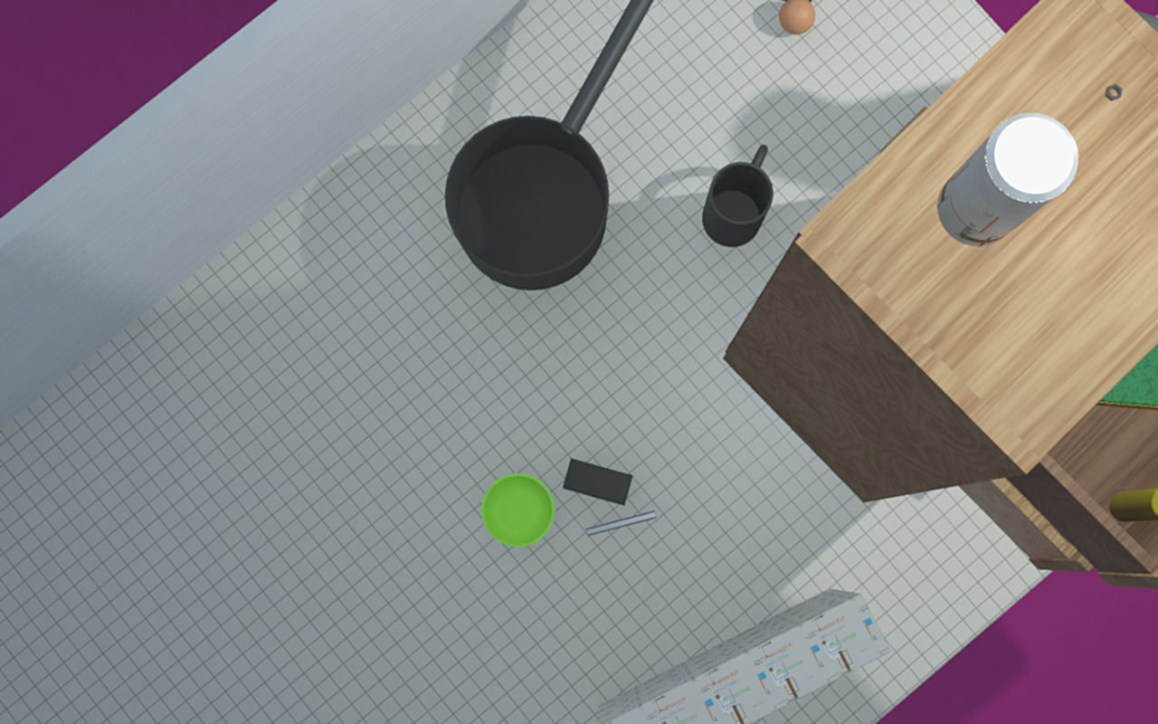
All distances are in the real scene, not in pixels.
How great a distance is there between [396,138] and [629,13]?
297 mm

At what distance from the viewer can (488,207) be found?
5.230ft

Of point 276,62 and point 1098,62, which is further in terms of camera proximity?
point 276,62

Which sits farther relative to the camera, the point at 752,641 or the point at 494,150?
the point at 494,150

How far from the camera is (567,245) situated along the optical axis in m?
1.587

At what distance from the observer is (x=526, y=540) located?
154.0 centimetres

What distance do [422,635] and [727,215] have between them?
1.828 feet

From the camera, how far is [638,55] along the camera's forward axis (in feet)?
5.307

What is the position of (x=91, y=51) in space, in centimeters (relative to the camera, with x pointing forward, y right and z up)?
(261.7, -87.4, 55.7)

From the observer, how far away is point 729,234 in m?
1.529

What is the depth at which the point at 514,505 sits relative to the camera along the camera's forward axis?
1.553 meters

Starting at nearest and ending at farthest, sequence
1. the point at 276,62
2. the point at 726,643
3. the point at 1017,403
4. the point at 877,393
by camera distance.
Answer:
the point at 1017,403
the point at 877,393
the point at 276,62
the point at 726,643

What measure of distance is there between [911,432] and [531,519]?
1.761 ft

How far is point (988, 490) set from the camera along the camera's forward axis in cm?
117.3

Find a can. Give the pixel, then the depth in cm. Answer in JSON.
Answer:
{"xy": [1008, 179], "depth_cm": 84.2}

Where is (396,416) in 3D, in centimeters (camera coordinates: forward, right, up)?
(157.1, -19.6, -5.9)

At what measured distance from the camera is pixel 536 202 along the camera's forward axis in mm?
1594

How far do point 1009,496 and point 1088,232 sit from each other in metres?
0.252
